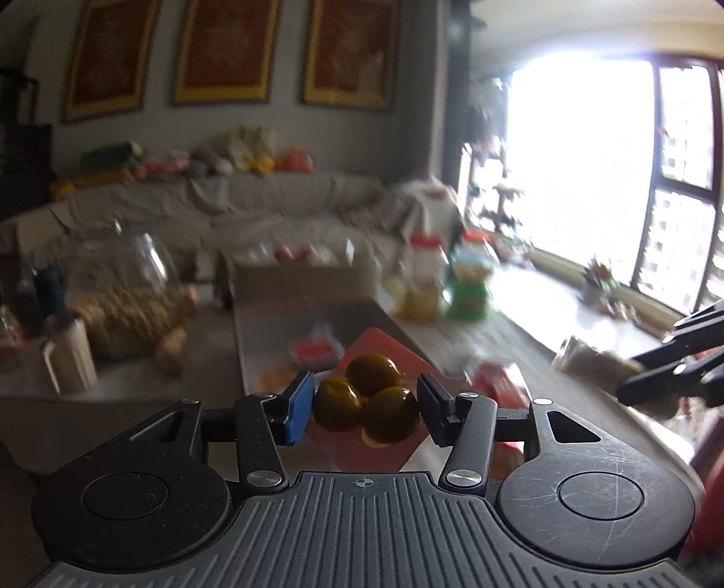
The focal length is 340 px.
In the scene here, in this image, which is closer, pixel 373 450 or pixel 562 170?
pixel 373 450

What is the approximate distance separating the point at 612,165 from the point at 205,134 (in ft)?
10.75

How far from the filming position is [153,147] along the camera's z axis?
70.76 inches

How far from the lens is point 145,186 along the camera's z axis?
171.6 centimetres

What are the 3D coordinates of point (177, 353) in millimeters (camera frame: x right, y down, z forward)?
(-350, 103, 564)

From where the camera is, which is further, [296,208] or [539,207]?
[539,207]

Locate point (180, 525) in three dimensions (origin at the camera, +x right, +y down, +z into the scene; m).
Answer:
(-0.032, 0.039, 0.042)

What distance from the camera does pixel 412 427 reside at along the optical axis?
0.420 ft

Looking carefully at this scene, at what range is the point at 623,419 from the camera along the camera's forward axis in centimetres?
34.5

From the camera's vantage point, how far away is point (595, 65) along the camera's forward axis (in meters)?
2.02

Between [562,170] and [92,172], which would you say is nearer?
[92,172]

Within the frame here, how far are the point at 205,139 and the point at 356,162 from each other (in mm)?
1088

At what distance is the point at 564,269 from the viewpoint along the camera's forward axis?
2.79 metres

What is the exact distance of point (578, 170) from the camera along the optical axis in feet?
8.35

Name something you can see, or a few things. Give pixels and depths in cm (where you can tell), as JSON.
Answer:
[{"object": "cardboard box", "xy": [303, 276], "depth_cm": 52.1}, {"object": "woven basket", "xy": [127, 321], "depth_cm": 55.4}, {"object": "clear glass jar", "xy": [136, 267]}]

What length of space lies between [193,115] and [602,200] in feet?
11.03

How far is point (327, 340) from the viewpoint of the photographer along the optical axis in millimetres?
423

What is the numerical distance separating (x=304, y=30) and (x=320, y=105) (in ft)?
2.04
